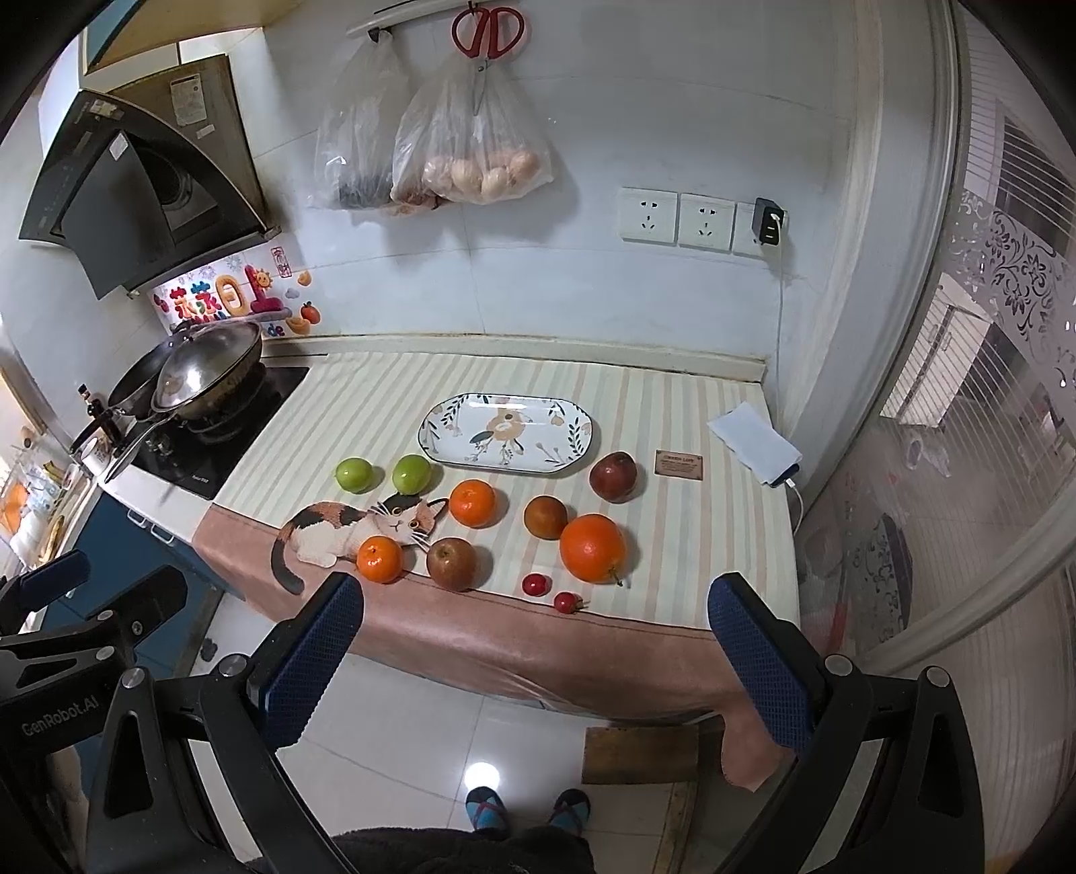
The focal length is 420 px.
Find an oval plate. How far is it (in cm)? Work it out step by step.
Position in the image: (498, 432)
Edges: (419, 427), (590, 439)
Size in pixels = √((590 - 419)² + (439 - 427)²) = 171 px
Physical size ≈ 28.1 cm
Depth = focal length · physical size / size in pixels = 420 · 28.1 / 171 = 69.0 cm
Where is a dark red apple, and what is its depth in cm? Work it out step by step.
Position in the image: (614, 474)
Edges: (597, 494), (633, 458)
Size in pixels = √((633 - 597)² + (494 - 458)²) = 51 px
Physical size ≈ 6.7 cm
Depth = focal length · physical size / size in pixels = 420 · 6.7 / 51 = 55.2 cm
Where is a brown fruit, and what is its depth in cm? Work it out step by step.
Position in the image: (543, 517)
Edges: (534, 536), (556, 498)
Size in pixels = √((556 - 534)² + (536 - 498)²) = 44 px
Physical size ≈ 5.5 cm
Depth = focal length · physical size / size in pixels = 420 · 5.5 / 44 = 52.5 cm
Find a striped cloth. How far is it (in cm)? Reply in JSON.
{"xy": [364, 405], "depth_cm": 77.2}
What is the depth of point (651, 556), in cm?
51.3
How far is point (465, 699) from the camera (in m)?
1.075
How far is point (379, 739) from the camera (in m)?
0.987
